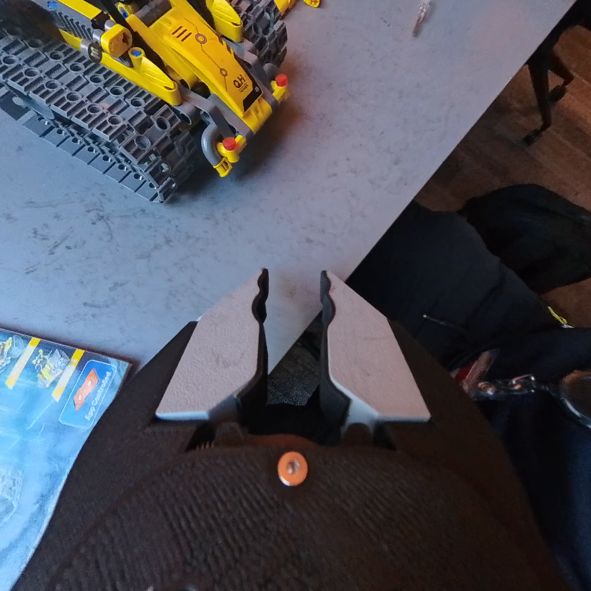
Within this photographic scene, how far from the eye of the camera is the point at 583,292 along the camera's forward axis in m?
1.01

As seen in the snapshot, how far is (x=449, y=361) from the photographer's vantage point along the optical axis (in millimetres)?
263

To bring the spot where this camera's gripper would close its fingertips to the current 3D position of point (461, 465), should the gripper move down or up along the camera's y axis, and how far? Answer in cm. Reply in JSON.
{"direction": "down", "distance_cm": 5.2}

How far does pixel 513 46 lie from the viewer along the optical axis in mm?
267

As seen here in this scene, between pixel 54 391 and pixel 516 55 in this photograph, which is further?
pixel 516 55

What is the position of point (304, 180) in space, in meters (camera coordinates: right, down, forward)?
(0.007, -0.088, 0.190)

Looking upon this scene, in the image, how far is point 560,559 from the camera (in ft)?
0.48

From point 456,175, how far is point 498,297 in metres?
1.06

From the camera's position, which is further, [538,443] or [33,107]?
[538,443]

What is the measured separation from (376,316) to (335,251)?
3.57 inches

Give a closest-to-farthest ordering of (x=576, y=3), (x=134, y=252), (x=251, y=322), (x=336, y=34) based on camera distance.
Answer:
(x=251, y=322) < (x=134, y=252) < (x=336, y=34) < (x=576, y=3)

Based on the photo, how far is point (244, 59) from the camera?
0.15 m

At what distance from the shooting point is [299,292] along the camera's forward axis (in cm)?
16.7

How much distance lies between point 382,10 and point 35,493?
0.46 meters

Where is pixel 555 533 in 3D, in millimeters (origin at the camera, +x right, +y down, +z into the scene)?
(158, 145, 151)

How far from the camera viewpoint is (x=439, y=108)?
0.23 meters

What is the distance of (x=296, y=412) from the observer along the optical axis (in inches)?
9.17

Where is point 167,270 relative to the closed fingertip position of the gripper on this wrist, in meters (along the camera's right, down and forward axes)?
(-0.082, -0.001, 0.006)

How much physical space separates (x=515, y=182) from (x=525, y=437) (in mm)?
1376

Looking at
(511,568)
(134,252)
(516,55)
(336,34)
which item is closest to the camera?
(511,568)

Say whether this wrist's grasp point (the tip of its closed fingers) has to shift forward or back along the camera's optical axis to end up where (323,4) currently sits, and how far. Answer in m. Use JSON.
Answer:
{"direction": "forward", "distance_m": 0.091}

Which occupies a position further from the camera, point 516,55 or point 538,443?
point 516,55

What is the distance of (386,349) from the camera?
0.08 metres

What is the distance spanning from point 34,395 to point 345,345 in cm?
16.1

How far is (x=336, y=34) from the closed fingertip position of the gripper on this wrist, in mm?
250

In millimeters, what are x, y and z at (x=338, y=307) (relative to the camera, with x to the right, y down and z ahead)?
(18, 5, 101)

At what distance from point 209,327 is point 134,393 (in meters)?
0.03
